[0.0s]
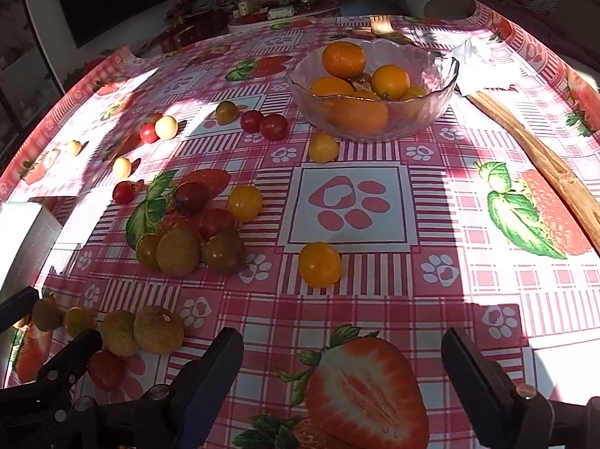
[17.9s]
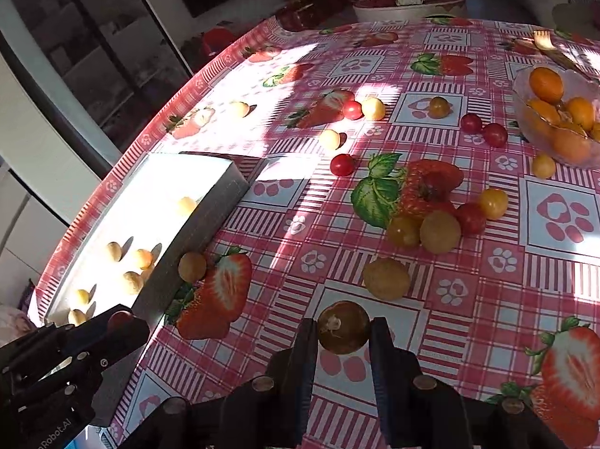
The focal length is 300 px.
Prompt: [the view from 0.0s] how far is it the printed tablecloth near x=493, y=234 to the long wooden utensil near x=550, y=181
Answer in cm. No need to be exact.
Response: 8 centimetres

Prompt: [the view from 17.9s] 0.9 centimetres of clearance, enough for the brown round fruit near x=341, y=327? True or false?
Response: False

